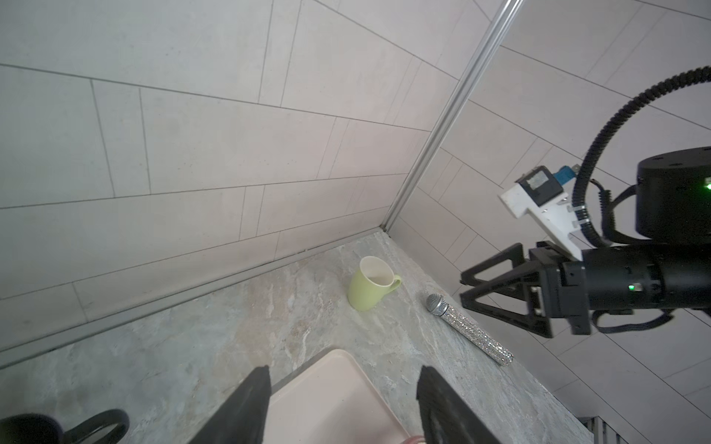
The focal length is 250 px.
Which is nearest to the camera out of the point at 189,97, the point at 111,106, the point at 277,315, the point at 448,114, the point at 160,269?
the point at 111,106

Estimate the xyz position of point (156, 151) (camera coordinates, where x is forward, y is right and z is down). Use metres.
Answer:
(0.325, -0.247, -0.100)

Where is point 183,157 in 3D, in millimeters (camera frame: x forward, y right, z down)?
(349, -228, -100)

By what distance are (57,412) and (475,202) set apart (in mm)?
874

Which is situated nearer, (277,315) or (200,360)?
(200,360)

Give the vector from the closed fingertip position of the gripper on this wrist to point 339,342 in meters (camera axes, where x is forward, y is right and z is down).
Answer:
(0.407, -0.012, 0.156)

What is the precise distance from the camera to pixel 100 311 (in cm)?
39.3

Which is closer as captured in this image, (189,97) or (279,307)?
(189,97)

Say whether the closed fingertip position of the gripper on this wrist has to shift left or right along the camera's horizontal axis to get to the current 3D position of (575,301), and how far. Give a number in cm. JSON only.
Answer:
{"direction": "right", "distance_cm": 22.3}

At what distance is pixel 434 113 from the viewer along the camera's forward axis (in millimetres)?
683

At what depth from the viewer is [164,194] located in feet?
1.18

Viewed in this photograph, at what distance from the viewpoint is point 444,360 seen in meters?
0.56

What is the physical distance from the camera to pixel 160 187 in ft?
1.17

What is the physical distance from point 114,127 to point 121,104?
2.7 cm

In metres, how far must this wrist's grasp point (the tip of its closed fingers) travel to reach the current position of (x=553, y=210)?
0.28

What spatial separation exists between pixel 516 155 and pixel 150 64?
0.73 metres

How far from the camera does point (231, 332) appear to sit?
439mm

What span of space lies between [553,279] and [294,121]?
40.3cm

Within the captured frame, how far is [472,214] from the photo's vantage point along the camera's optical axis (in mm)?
721

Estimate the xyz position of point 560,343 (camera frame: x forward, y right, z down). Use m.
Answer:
(0.636, 0.554, 0.265)

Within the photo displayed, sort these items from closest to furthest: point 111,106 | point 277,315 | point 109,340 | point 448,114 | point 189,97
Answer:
point 111,106 → point 189,97 → point 109,340 → point 277,315 → point 448,114

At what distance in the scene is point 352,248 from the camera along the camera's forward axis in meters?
0.74

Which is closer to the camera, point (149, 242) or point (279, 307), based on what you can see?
point (149, 242)

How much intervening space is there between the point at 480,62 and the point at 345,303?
65.8cm

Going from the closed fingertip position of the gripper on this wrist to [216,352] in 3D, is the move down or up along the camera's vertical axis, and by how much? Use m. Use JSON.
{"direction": "down", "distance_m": 0.133}

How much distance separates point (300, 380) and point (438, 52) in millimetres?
669

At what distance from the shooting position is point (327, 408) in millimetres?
406
